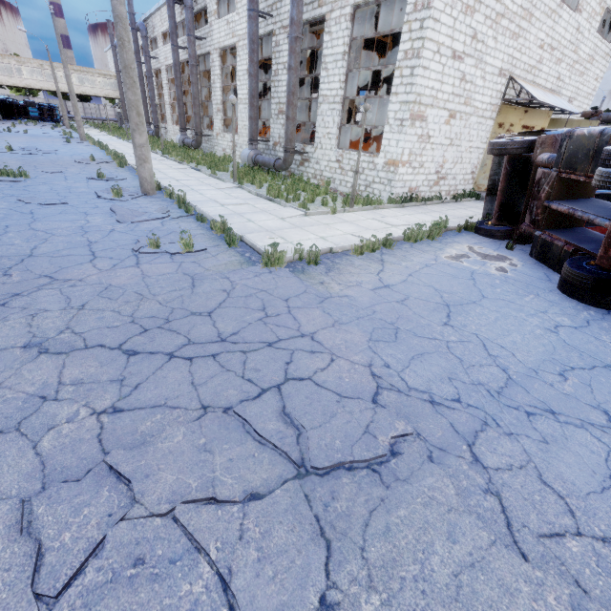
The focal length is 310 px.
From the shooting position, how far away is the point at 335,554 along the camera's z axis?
80.0 inches

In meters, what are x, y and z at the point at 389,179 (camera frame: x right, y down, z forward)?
(3.48, -5.27, 12.73)

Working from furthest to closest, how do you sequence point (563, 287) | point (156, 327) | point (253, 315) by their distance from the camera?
1. point (563, 287)
2. point (253, 315)
3. point (156, 327)

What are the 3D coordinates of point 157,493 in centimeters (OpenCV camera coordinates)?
(-106, 135, 219)

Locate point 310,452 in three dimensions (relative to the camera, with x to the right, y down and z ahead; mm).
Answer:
(45, 1264, 2617)

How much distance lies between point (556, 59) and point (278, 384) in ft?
73.2

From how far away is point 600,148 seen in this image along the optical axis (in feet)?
19.5

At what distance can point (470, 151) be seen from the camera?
14672mm

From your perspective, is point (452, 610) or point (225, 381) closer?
point (452, 610)

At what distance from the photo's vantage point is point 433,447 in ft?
9.21

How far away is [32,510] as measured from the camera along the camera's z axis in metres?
2.11

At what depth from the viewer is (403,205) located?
41.5 feet

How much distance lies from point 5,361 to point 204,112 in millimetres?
30114

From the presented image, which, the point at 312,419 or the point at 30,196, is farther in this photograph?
the point at 30,196

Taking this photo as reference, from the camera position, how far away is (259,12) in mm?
15742

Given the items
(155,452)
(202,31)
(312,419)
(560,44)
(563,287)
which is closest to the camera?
(155,452)

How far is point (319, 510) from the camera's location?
226cm

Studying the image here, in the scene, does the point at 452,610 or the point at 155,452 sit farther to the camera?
the point at 155,452

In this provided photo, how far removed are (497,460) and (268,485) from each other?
205cm

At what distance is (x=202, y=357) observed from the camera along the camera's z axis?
361cm

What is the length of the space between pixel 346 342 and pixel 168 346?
2.26m

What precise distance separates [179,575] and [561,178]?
9.76 meters

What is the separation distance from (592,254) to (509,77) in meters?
12.4
